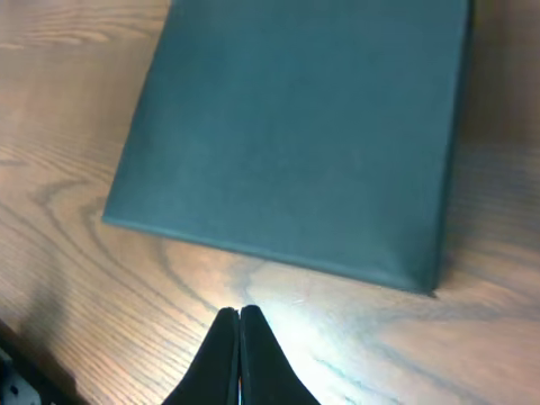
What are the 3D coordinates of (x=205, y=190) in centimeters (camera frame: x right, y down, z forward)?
(-3.7, -0.7, 20.4)

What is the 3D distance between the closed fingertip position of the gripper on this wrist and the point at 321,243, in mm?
80

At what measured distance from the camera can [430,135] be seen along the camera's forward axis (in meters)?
0.160

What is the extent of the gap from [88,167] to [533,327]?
413mm

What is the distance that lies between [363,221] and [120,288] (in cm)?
26.4

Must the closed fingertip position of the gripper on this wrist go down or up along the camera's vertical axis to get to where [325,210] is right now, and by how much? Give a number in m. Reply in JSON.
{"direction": "up", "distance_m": 0.031}

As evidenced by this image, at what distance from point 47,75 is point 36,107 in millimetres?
49

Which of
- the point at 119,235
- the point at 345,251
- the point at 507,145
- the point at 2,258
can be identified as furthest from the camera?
the point at 2,258

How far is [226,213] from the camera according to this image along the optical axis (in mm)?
193

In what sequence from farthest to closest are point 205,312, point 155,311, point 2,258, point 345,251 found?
point 2,258 → point 155,311 → point 205,312 → point 345,251

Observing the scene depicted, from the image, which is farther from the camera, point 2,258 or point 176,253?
point 2,258

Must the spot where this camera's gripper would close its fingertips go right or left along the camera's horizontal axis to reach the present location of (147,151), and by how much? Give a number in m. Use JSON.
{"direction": "left", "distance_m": 0.072}

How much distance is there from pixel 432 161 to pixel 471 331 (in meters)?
0.116

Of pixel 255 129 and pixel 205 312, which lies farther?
pixel 205 312

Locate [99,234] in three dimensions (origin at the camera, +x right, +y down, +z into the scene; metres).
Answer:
(-0.180, 0.034, 0.368)

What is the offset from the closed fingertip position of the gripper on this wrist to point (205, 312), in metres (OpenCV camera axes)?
(-0.043, 0.054, 0.197)

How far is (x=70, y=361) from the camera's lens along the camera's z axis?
34.4 cm

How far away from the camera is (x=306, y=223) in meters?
0.172

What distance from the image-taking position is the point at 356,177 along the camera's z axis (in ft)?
0.553

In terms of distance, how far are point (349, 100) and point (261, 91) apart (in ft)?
0.168

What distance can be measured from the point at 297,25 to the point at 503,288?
18.6 cm

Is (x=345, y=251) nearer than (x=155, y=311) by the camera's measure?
Yes

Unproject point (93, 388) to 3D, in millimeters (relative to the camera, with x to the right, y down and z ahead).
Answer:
(-164, 174, 323)

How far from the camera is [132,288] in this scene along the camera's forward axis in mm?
331

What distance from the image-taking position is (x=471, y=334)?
215 mm

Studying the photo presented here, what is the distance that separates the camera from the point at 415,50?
0.567ft

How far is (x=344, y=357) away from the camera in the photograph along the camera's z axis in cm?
24.0
